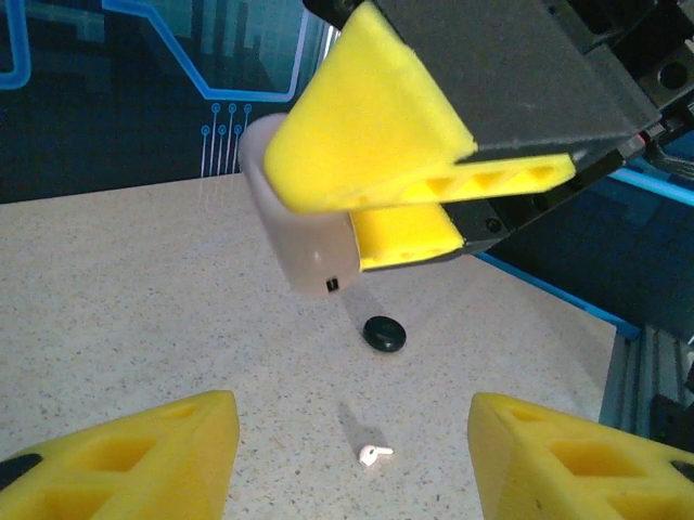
How far away does pixel (114, 115) sit from the point where this was shot (inches)?
23.6 inches
Need depth of the tiny whitish-pink stemmed earbud at (374, 454) from the camera. (in inches)
13.2 inches
How much further away from here is pixel (209, 17) than pixel (287, 200) (inches)?
22.3 inches
What depth would a depth sensor at the camera report for pixel (180, 397) (inches)?
13.7 inches
depth from camera for pixel (164, 206)
(in inches)
25.1 inches
Find the depth of pixel (213, 243). (in inches)
22.7 inches
